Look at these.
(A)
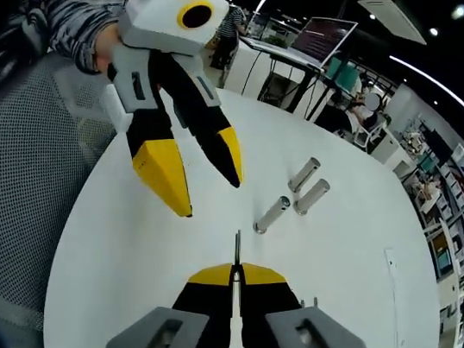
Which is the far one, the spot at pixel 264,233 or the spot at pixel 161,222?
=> spot at pixel 264,233
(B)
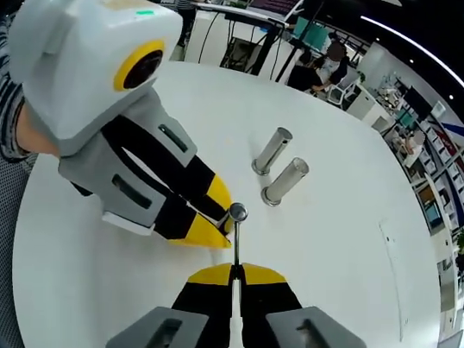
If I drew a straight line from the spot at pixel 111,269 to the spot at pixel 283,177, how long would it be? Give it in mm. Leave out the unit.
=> 186
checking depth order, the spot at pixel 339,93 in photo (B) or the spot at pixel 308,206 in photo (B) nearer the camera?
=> spot at pixel 308,206 in photo (B)
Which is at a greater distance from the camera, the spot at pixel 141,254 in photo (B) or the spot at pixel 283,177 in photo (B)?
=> spot at pixel 283,177 in photo (B)
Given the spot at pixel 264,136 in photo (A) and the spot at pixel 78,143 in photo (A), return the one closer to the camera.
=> spot at pixel 78,143 in photo (A)
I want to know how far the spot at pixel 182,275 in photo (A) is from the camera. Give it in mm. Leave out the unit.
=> 157
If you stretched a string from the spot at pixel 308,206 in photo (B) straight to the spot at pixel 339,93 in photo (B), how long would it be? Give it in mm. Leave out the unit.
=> 2418
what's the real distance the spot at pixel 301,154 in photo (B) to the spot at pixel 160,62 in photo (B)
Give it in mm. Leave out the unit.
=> 274
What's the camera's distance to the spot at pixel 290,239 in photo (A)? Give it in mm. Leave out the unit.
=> 230
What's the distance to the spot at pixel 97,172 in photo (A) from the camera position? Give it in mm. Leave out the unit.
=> 196
